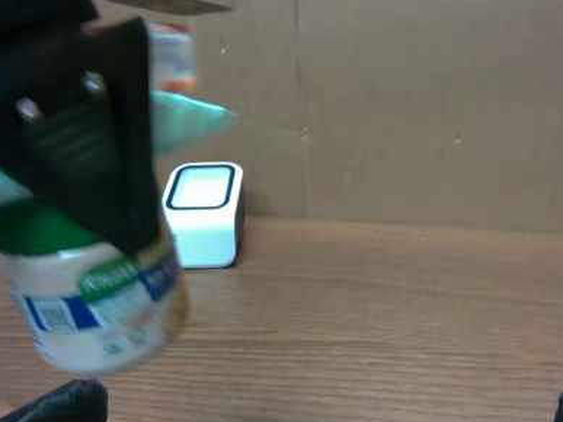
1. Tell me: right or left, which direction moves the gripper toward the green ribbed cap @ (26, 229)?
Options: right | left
left
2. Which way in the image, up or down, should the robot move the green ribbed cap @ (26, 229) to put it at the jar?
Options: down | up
down
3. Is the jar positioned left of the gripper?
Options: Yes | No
Yes
